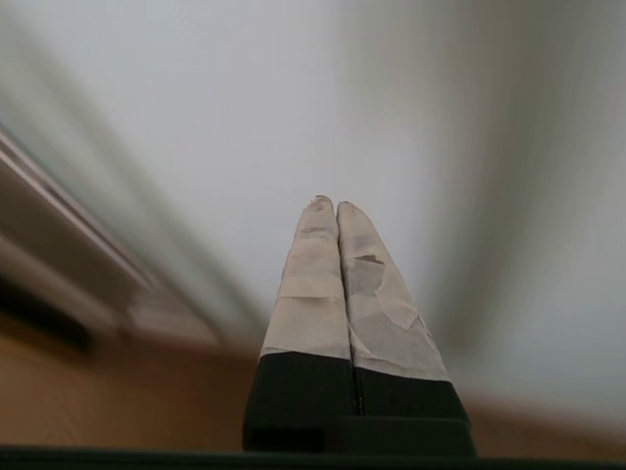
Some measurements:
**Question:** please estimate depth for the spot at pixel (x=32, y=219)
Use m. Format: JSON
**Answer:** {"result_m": 0.729}

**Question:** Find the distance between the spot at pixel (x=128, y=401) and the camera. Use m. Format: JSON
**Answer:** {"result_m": 1.014}

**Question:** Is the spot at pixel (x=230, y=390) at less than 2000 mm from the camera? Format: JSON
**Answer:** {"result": true}

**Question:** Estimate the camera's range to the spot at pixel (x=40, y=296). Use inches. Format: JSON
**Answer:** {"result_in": 33.0}

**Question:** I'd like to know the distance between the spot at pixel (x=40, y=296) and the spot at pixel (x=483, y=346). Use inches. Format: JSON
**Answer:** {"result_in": 33.3}

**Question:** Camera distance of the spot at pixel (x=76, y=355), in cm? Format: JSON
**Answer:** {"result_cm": 107.3}

